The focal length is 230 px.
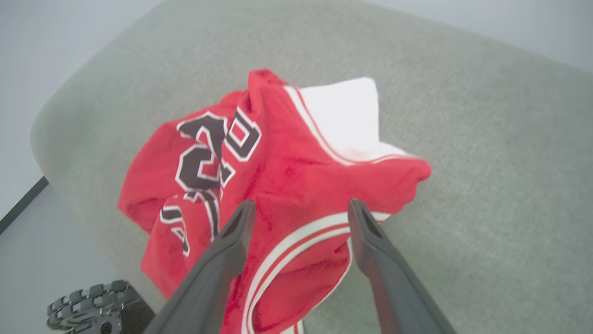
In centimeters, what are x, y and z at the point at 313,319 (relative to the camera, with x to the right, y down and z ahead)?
(1.3, 12.2, 18.4)

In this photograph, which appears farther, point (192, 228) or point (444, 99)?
point (444, 99)

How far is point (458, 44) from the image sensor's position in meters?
0.27

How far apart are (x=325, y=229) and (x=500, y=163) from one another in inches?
6.70

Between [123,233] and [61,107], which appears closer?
[123,233]

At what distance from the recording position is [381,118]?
0.23 meters

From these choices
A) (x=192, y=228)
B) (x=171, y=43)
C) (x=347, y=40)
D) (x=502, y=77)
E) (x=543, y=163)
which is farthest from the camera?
(x=171, y=43)

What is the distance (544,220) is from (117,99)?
0.50 metres

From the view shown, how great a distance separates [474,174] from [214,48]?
0.35 m

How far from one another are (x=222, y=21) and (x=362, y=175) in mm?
354

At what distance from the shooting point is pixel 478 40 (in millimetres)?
276

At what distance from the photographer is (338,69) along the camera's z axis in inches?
10.90

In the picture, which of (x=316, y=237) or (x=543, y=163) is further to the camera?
(x=543, y=163)

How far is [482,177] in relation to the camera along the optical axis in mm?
197

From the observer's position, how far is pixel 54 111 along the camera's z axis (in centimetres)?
34.8

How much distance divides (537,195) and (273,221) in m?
0.22

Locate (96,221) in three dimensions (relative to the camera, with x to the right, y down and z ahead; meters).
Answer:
(-0.236, 0.064, 0.264)

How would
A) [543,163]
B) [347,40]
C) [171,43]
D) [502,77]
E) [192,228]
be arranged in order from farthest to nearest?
[171,43]
[347,40]
[502,77]
[543,163]
[192,228]

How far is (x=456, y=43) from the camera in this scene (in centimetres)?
27.5

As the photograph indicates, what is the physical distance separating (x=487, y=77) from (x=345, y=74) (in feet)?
0.50

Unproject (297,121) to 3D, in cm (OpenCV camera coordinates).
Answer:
(0.1, -3.7, 19.1)

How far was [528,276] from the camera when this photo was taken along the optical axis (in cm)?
16.4

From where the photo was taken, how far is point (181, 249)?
6.89 inches
